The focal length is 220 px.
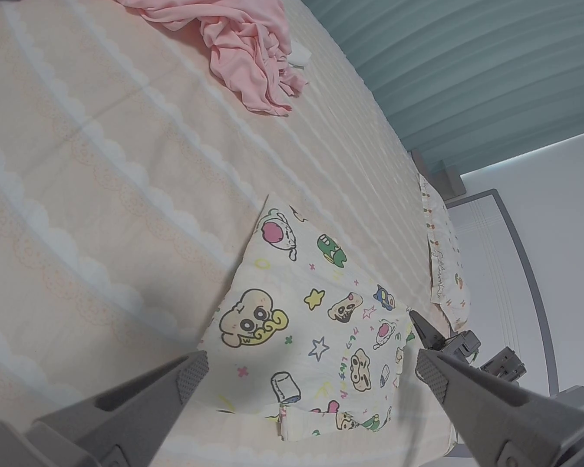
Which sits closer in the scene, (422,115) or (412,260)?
(412,260)

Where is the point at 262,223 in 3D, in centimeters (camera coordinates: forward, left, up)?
(22.8, 3.0, 1.0)

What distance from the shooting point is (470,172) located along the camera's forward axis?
1.412 m

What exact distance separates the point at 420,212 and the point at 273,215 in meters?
0.882

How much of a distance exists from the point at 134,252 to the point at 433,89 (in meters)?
1.671

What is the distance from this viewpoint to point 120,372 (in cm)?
11.2

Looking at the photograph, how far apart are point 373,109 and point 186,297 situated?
1.082 m

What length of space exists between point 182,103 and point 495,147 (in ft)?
6.417

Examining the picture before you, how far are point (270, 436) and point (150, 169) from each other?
26.0 cm

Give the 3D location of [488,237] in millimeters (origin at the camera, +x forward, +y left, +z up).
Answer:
(1014, -1126, -10)

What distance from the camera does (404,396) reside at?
14.08 inches

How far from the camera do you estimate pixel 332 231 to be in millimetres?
337

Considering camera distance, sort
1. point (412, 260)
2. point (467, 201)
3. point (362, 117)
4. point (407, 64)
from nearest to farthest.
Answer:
1. point (412, 260)
2. point (362, 117)
3. point (407, 64)
4. point (467, 201)

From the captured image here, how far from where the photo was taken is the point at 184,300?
0.162 meters

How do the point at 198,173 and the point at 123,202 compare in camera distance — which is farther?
the point at 198,173

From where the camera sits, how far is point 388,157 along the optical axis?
0.792 m

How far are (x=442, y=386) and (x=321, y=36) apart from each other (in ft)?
3.601

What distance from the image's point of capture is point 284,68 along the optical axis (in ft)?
1.131

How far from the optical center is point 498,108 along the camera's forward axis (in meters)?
1.015

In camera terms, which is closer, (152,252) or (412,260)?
(152,252)

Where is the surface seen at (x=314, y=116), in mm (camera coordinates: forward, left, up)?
(420, -41, 233)

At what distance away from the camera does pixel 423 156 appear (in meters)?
1.491

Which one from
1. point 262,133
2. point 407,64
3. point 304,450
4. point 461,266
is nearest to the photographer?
point 304,450
